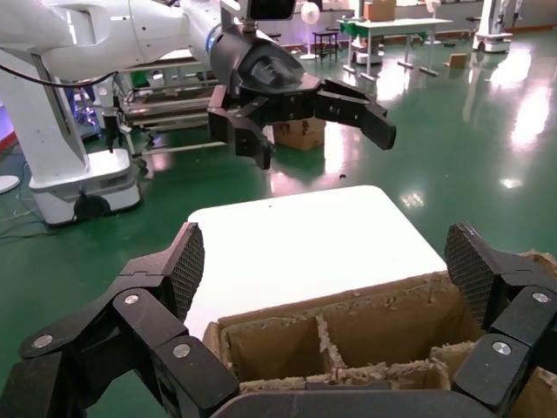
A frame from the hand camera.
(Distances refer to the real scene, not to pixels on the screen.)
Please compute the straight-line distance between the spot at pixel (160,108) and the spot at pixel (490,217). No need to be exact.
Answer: approx. 8 feet
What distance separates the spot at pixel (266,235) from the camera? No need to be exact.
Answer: approx. 3 feet
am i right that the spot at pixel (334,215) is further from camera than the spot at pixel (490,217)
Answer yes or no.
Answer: no
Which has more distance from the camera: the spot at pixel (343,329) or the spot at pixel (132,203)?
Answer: the spot at pixel (132,203)
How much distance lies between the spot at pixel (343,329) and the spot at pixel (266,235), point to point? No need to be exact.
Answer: approx. 2 feet
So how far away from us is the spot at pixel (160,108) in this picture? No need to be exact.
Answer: approx. 10 feet
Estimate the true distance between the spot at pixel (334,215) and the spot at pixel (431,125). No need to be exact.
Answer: approx. 9 feet
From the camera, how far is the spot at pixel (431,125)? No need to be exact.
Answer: approx. 11 feet
